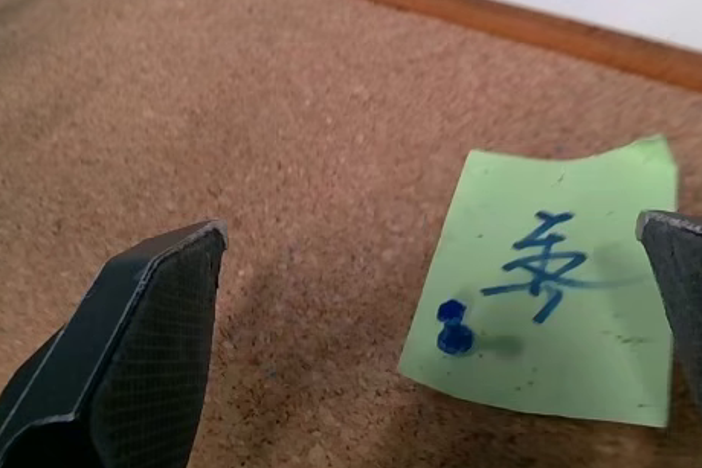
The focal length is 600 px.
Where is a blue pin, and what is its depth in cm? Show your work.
Location: (457, 336)
Edges: (455, 301), (455, 354)
Span in pixels = 354 − 301 = 53 px
Real span ≈ 1.2 cm
Distance = focal length × real span / span in pixels = 600 × 1.2 / 53 = 13.6 cm
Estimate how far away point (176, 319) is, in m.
0.081
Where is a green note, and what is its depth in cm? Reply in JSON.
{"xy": [595, 362], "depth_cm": 11.8}
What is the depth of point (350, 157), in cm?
16.7
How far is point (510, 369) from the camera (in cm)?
11.9
